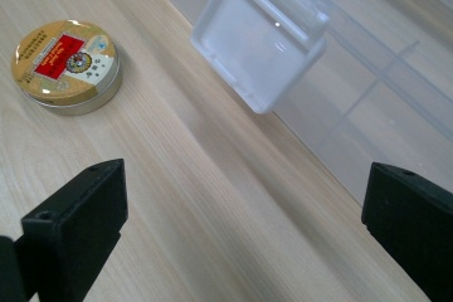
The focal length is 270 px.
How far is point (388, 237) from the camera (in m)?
0.080
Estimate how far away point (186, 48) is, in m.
0.229
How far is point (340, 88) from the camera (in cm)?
22.2
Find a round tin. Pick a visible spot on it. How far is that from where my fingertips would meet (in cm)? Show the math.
Where the fingertips would meet: pixel (238, 166), depth ~ 11.2 cm
Round tin: pixel (67, 72), depth ~ 18.7 cm
Forward = object depth - fingertip depth = 18.7 - 11.2 = 7.5 cm
Right of the fingertips ~ -11.2 cm
Down from the fingertips ~ -6.0 cm
Straight-line distance = sqrt(forward**2 + right**2 + down**2) = sqrt(7.5**2 + (-11.2)**2 + (-6.0)**2) = 14.8 cm
